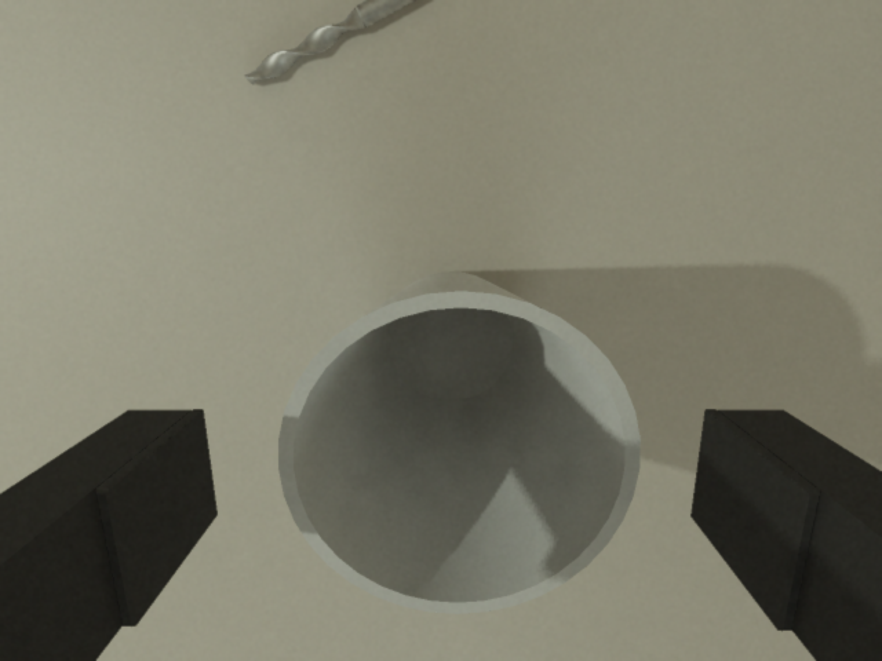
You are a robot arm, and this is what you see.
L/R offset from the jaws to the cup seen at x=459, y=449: Right by 0.3 centimetres
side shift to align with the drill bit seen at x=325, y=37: Left by 3.8 centimetres
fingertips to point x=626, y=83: Right by 5.5 centimetres, then up by 8.5 centimetres, then forward by 8.6 centimetres
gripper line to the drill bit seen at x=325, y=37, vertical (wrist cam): Up by 9.7 centimetres
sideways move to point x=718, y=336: Right by 9.7 centimetres
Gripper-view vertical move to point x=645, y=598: Down
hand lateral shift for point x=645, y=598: Right by 8.3 centimetres
